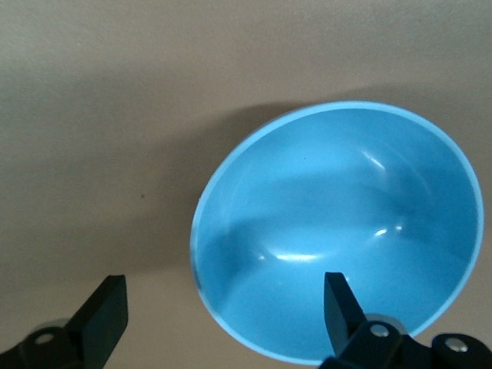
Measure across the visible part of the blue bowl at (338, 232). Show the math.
True size ≈ 13.2 cm
Opposite edges: (193, 271), (478, 186)
Size in pixels = √((478 - 193)² + (271 - 186)²) = 297 px
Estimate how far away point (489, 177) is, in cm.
22.4
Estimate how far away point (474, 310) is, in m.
0.252
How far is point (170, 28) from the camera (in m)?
0.186
